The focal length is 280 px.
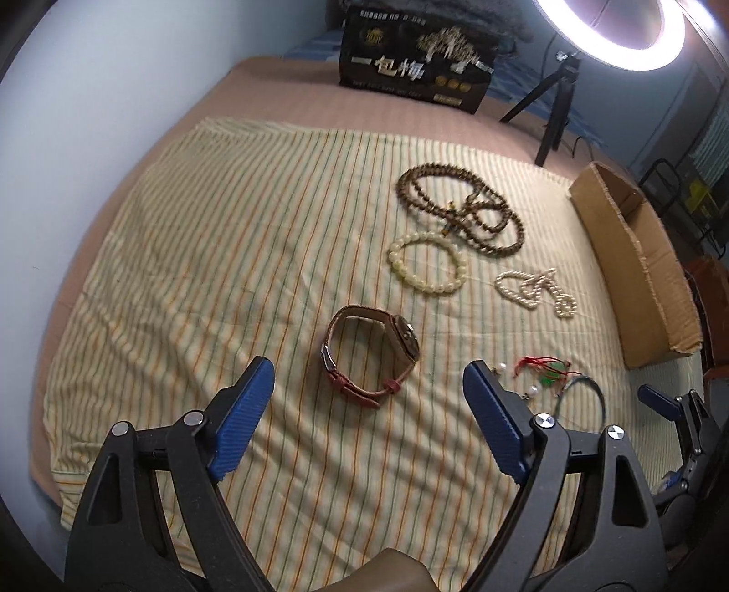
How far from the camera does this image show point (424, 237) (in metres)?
0.222

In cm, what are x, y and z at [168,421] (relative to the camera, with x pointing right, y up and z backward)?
(-12.8, -8.6, -13.5)

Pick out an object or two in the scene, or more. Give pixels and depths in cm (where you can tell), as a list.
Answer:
- brown-strapped watch (370, 350): 17.8 cm
- ring light (611, 32)
- pale wall (68, 114)
- black tripod (553, 114): 28.5 cm
- striped cloth (205, 254): 19.3 cm

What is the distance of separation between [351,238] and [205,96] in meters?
0.385

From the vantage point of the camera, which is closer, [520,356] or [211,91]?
[520,356]

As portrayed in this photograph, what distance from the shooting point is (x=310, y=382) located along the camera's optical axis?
6.42 inches

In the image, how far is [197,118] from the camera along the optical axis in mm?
291

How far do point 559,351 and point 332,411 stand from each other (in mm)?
186

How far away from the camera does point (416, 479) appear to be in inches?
5.57

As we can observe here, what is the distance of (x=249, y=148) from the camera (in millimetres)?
253

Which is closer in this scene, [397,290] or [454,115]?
[397,290]

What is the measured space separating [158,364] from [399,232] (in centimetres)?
21.0

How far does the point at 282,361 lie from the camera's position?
16.7 cm

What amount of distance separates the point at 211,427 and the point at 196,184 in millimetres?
239

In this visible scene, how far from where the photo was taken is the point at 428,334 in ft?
0.616

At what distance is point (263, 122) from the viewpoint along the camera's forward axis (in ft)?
0.921

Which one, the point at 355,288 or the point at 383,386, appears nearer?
the point at 383,386

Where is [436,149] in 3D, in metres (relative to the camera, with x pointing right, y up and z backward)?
(0.084, 0.163, -0.293)
